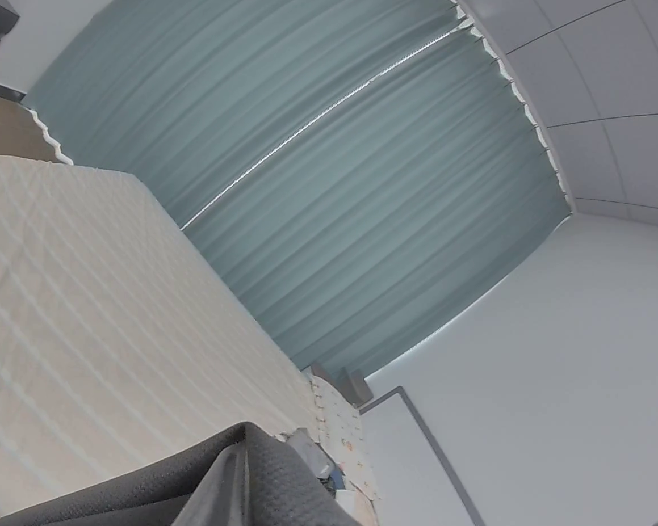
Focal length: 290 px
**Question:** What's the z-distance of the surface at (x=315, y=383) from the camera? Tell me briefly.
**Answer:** I'd estimate 1.7 meters.

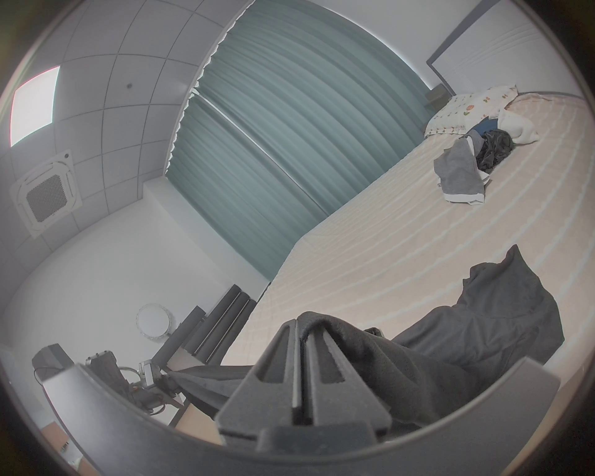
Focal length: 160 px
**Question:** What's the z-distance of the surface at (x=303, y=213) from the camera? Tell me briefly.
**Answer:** I'd estimate 2.0 meters.

